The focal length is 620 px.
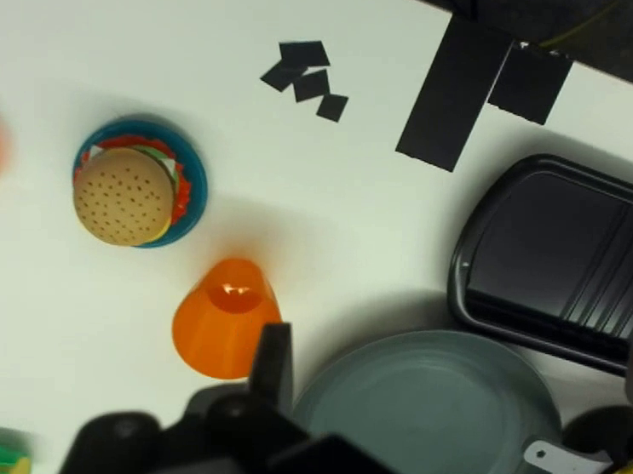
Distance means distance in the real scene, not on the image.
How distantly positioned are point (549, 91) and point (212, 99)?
0.253 metres

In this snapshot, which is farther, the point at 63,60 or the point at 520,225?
the point at 520,225

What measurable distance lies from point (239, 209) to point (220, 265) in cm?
4.9

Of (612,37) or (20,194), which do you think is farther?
(612,37)

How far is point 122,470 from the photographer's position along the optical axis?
9.7 centimetres

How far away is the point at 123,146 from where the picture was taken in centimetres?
45.5

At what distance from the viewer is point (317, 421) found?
55.9 cm

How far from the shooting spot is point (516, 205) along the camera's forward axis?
1.628 feet

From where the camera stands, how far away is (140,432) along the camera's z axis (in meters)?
0.106

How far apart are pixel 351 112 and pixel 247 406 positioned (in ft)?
1.255

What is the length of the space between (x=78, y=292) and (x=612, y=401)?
488 mm

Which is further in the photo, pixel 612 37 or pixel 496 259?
pixel 612 37

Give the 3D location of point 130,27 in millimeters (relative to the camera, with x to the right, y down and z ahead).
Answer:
(-130, -147, 450)

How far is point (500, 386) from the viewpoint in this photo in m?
0.557

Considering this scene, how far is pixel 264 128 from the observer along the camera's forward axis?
0.476m

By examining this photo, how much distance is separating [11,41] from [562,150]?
414 millimetres

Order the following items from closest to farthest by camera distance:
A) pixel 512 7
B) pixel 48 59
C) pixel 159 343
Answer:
pixel 48 59 → pixel 159 343 → pixel 512 7

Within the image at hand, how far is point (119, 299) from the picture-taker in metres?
0.522

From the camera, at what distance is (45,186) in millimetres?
488

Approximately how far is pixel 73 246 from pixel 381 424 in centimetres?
30.9

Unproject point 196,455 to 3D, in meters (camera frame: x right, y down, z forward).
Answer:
(-0.021, 0.039, 0.111)

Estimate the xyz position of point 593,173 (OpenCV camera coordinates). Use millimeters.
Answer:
(209, -48, 468)

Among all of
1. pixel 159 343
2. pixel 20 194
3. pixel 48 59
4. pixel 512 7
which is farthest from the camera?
pixel 512 7
